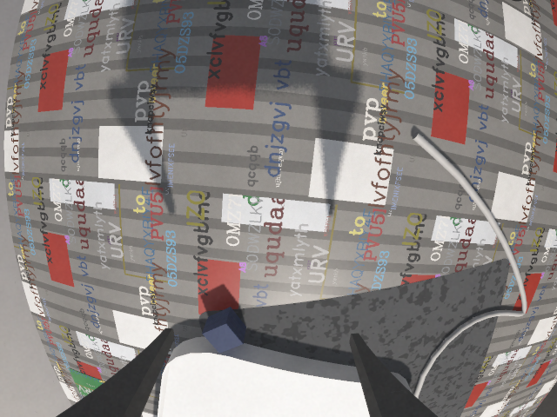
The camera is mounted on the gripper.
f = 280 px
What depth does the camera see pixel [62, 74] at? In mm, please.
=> 171 millimetres
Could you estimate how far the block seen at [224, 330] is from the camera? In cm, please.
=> 19.7 centimetres
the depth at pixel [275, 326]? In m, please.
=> 0.222 metres
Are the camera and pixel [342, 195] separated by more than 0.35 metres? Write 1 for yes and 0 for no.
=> 0
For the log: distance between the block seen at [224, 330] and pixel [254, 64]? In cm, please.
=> 19.2 centimetres
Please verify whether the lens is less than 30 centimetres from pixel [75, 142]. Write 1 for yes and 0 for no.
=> 1
